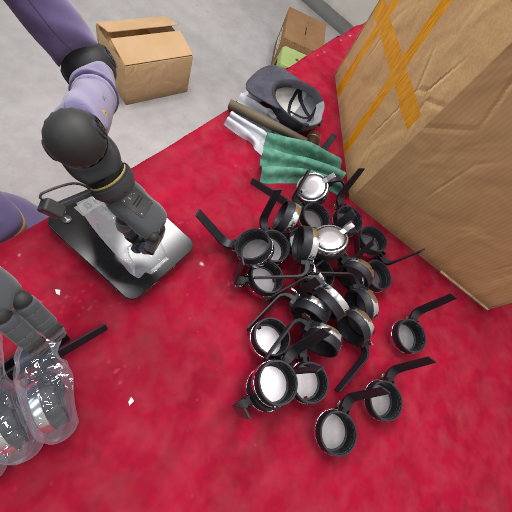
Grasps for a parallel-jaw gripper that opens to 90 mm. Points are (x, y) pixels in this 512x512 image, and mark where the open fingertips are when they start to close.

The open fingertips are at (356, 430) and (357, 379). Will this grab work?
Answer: Yes

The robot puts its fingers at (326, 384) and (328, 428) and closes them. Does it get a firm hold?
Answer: No

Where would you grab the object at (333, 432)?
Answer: [[375, 403], [376, 381]]

